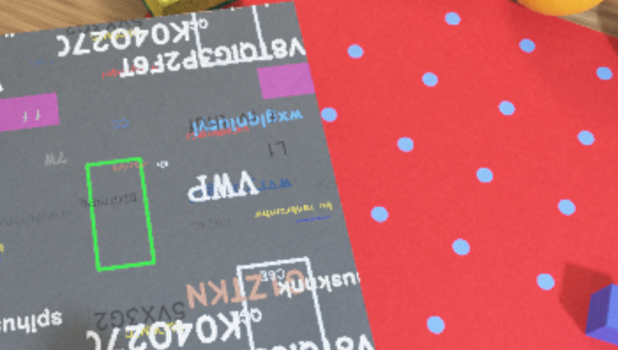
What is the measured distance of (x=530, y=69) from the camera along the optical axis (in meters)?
0.594

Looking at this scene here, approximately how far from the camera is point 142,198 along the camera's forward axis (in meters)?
0.452

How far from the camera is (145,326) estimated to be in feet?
1.393

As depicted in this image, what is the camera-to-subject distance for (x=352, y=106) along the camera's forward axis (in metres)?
0.562

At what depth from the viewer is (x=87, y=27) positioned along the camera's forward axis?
0.490 m

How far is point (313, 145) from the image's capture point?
48.2cm

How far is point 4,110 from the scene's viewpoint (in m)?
0.459

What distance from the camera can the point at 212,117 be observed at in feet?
1.571

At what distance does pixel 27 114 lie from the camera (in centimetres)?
46.1
